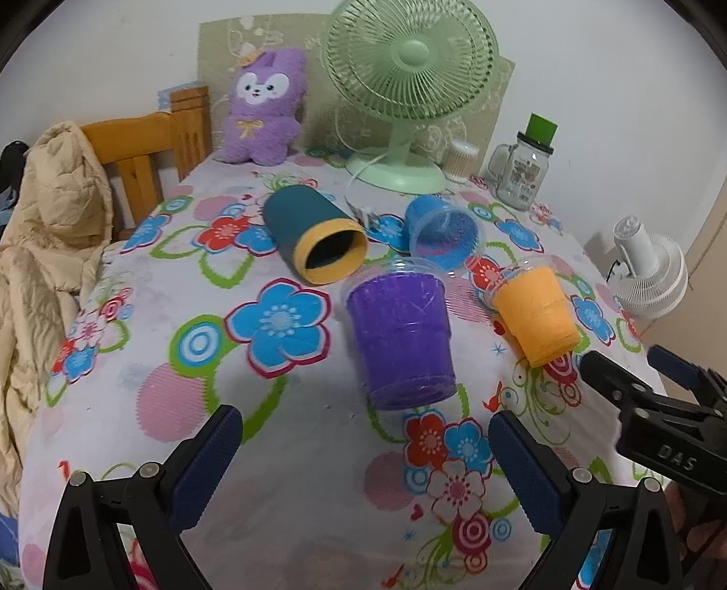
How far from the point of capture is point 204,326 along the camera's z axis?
212 mm

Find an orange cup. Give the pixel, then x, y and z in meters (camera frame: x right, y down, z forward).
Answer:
(536, 314), at (0.142, 0.014, 0.214)

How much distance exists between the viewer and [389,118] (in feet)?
1.154

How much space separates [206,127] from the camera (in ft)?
1.474

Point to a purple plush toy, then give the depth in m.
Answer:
(264, 111), 0.390 m

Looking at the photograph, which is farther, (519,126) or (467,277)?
(519,126)

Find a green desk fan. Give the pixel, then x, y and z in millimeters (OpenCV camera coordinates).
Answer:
(408, 83), at (54, -258, 290)

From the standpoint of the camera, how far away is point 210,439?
0.262ft

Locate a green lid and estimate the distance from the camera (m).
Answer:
(541, 130), 0.386 m

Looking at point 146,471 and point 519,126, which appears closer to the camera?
point 146,471

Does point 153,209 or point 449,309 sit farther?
point 153,209

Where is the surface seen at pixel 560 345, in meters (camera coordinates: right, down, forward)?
(0.161, 0.037, 0.201)

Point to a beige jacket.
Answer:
[36,256]

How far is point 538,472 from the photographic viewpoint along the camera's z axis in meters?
0.064

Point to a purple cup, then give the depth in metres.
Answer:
(401, 339), 0.164 metres

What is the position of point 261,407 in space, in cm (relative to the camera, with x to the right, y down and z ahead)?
(-6.7, 7.3, 17.5)

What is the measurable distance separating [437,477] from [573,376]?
18.0cm

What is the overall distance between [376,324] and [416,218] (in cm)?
14.5

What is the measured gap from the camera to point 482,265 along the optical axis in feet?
1.071

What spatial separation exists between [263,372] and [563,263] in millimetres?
436

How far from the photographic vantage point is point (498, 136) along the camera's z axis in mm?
520

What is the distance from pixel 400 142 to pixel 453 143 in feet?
0.399

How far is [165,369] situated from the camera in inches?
7.01
